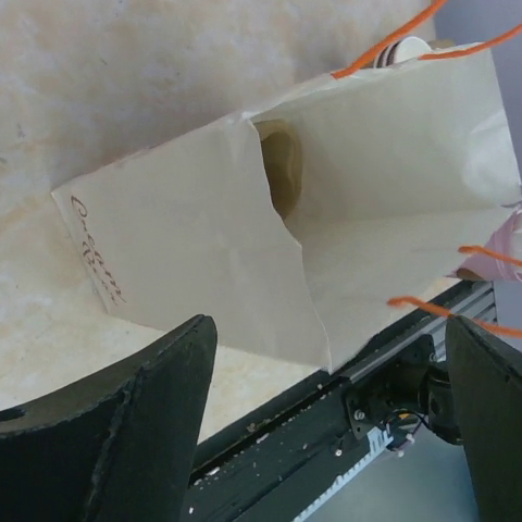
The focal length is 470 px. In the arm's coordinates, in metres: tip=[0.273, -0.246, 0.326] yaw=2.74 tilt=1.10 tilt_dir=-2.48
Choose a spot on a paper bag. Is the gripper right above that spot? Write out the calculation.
Paper bag: at (190, 249)
Going straight down, the gripper lands at: (58, 291)
Gap right in the image ≈ 0.015 m
Gap up in the image ≈ 0.027 m
Image right, in the arm's axes = (cos(yaw), sin(yaw)) = (cos(2.74), sin(2.74)) = (-0.920, 0.391)
Image up, in the arm's axes = (-sin(yaw), cos(yaw)) = (-0.391, -0.920)
Move = gap right × image right + gap up × image up = 0.015 × (-0.920, 0.391) + 0.027 × (-0.391, -0.920) = (-0.024, -0.019) m
Target = tip + move = (0.273, -0.246) + (-0.024, -0.019) = (0.249, -0.265) m
Distance to move = √((-0.024)² + (-0.019)²) = 0.031 m
Lined up (within 0.02 m)? 0.031 ≥ 0.02, so no
